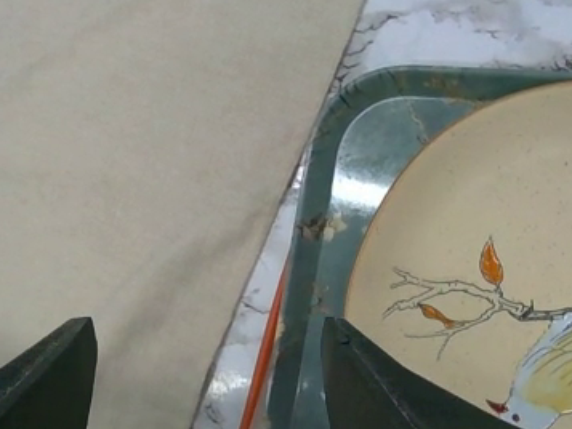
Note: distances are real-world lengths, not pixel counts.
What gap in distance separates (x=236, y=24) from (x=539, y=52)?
16.4 centimetres

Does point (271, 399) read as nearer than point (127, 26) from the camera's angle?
Yes

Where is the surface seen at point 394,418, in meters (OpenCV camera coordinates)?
(0.015, 0.028, 0.087)

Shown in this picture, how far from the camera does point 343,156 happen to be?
33.8 centimetres

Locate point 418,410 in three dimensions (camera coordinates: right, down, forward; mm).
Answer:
(19, 28, 90)

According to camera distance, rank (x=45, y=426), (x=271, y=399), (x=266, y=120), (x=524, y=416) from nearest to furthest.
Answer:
(x=45, y=426), (x=524, y=416), (x=271, y=399), (x=266, y=120)

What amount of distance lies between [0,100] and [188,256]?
191 millimetres

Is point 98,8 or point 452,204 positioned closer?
point 452,204

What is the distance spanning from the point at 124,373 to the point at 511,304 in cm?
23.3

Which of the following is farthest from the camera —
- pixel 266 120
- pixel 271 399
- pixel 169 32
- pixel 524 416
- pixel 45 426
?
pixel 169 32

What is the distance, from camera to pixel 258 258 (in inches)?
14.08

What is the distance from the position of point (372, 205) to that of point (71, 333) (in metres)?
0.223

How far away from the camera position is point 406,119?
0.327m

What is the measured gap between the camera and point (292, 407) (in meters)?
0.340

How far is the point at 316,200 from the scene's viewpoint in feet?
1.099

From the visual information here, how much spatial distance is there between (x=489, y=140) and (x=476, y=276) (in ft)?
0.205

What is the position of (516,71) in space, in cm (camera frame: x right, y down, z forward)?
(10.4, -6.4, 29.7)

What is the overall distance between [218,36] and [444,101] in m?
0.139

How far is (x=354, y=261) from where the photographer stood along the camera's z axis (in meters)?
0.304

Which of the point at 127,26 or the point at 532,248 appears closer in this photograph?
the point at 532,248

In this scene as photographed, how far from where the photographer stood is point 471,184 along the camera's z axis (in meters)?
0.298

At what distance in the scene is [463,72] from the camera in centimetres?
30.5

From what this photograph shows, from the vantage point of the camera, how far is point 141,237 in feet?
1.272
